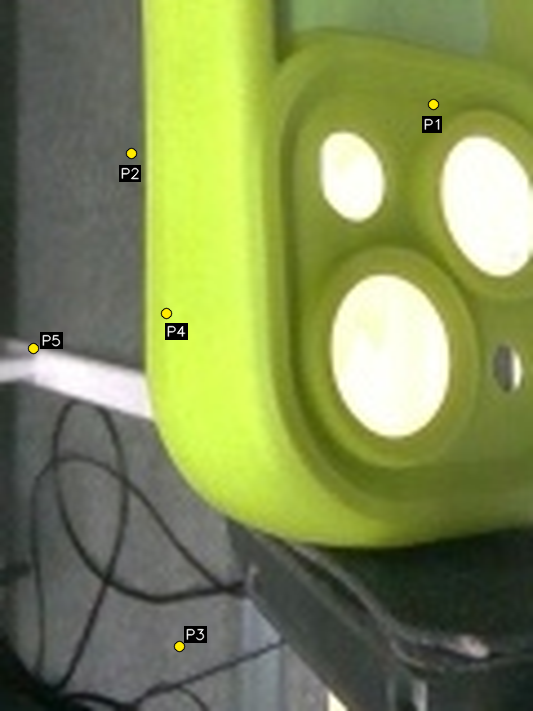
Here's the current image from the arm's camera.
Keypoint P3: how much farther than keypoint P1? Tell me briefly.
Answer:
Keypoint P3 sits 1434 millimeters further back.
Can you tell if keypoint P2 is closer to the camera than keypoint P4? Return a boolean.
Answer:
False
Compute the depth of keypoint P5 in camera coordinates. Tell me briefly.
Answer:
1694 millimeters, roughly.
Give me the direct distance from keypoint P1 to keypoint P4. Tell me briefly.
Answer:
Around 28 millimeters, point to point.
